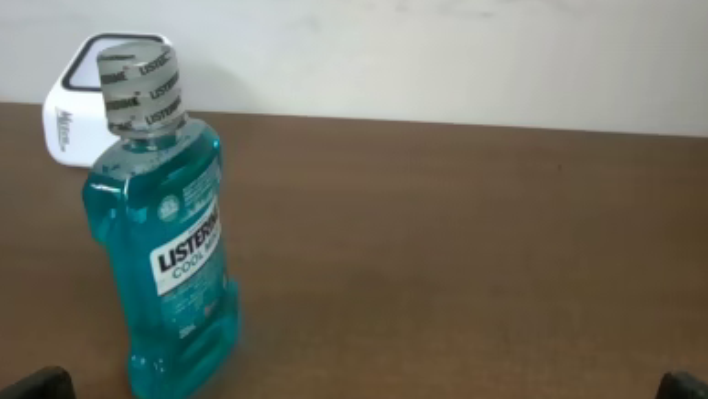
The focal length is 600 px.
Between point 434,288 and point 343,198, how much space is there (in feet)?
0.43

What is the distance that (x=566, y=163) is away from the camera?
55.1 cm

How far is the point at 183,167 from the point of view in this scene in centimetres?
25.8

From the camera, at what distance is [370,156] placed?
55.9 cm

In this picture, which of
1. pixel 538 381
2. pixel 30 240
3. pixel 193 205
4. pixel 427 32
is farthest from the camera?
pixel 427 32

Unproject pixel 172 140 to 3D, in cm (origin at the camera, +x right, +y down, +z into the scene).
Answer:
(-7.9, -2.6, 25.9)

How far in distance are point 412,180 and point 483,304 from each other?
16.9 centimetres

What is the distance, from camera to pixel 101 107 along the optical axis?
1.632ft

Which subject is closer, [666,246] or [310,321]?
[310,321]

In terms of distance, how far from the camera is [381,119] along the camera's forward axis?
635 millimetres

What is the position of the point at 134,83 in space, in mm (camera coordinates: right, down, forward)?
(-87, -46, 236)

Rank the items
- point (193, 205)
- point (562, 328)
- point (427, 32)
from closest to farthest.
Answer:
point (193, 205) < point (562, 328) < point (427, 32)

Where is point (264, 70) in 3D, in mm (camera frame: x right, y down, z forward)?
(-94, -136, 624)

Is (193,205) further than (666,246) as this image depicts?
No

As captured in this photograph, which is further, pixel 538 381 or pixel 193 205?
pixel 538 381

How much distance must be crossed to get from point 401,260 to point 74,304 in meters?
0.21

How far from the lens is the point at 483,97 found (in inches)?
24.31

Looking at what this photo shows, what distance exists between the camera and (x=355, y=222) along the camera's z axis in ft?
1.50

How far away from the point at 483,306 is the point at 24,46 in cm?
55.4

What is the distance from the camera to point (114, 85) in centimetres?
23.6

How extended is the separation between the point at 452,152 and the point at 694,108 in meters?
0.26

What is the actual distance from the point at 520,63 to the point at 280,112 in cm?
25.7

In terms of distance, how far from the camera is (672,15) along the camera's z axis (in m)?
0.56
